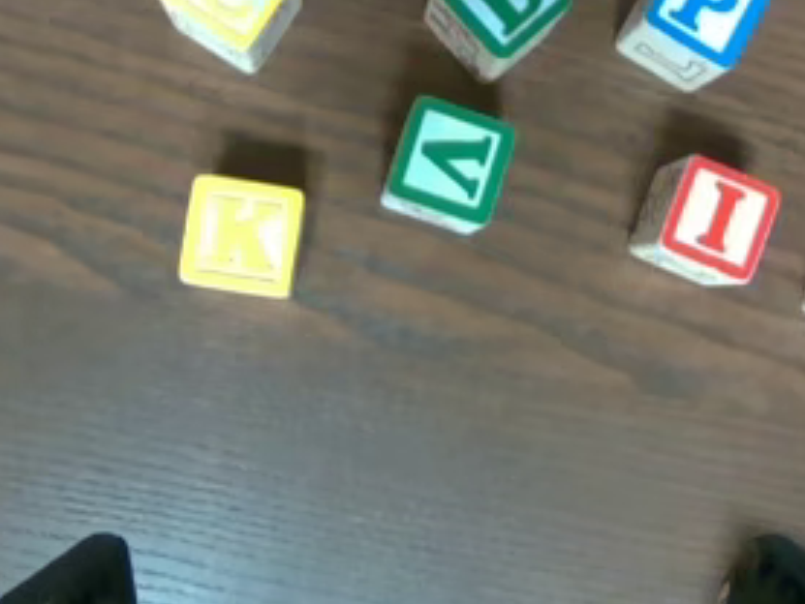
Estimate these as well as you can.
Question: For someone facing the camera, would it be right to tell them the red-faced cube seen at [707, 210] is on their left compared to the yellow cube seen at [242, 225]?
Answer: yes

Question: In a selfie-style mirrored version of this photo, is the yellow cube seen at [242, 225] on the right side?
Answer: yes

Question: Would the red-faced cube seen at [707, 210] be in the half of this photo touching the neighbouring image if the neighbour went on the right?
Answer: yes

